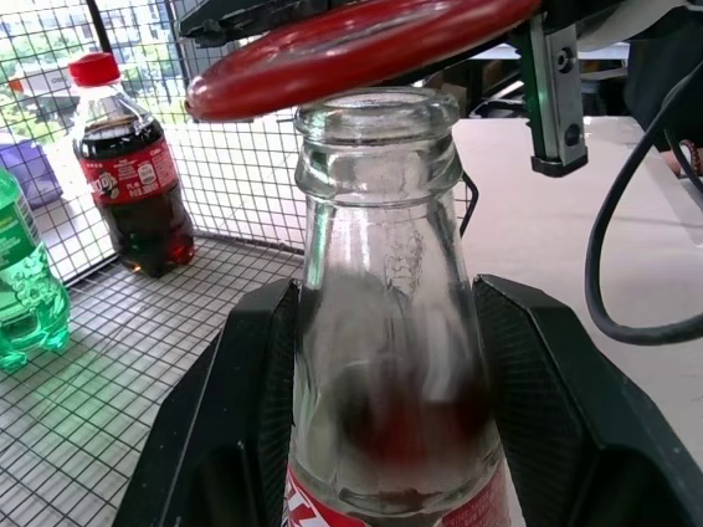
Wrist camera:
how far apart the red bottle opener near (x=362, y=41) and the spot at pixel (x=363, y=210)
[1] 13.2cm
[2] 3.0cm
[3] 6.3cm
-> 2
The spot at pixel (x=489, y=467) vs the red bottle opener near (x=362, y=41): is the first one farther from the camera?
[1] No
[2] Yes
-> 2
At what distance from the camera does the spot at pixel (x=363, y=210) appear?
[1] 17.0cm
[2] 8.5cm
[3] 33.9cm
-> 2
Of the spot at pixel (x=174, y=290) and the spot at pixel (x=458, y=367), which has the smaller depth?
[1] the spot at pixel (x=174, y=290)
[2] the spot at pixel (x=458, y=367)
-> 2
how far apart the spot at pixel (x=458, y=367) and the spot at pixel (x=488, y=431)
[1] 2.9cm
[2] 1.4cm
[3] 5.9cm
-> 2
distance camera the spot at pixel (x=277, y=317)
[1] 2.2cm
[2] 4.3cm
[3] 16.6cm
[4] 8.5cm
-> 4
